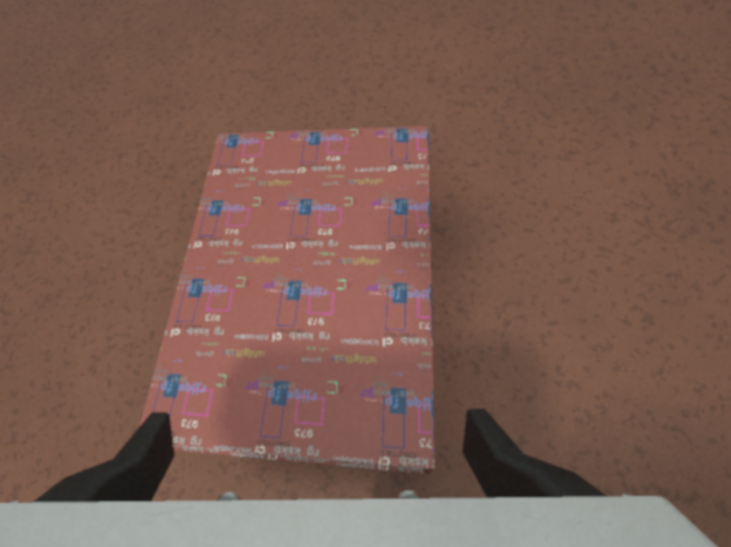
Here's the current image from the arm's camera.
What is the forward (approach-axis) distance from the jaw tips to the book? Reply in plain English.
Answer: About 3.4 inches, forward only.
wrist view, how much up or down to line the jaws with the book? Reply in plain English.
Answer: 0.6 inches up.
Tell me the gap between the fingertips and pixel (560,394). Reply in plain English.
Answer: roughly 5.1 inches
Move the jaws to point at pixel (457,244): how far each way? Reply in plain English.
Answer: Move the gripper 3.1 inches right and 1.5 inches up.
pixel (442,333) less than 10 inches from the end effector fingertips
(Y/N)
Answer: Y.
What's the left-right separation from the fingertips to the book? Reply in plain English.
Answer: It's 0.2 inches left.
